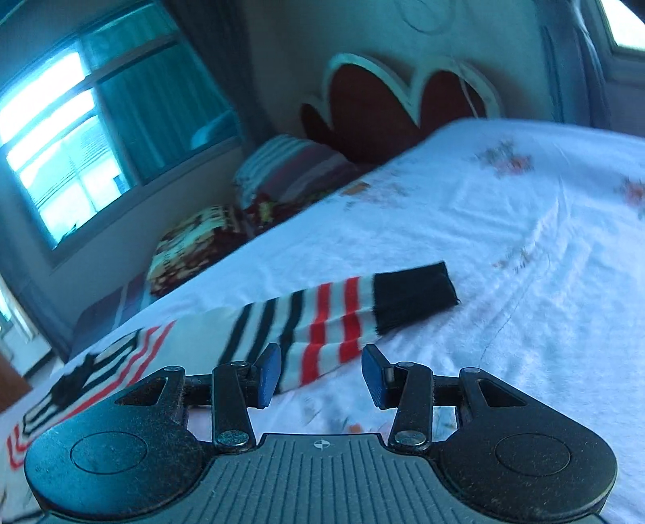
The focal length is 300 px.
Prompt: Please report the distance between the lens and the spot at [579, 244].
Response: 239 millimeters

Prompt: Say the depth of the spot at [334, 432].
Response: 207 millimeters

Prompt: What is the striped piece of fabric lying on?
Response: On the bed

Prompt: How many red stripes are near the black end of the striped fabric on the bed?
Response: Two red stripes

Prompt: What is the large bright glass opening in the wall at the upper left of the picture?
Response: Window

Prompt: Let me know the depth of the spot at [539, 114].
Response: 633 millimeters

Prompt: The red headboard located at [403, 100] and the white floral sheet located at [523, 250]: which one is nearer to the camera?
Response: The white floral sheet

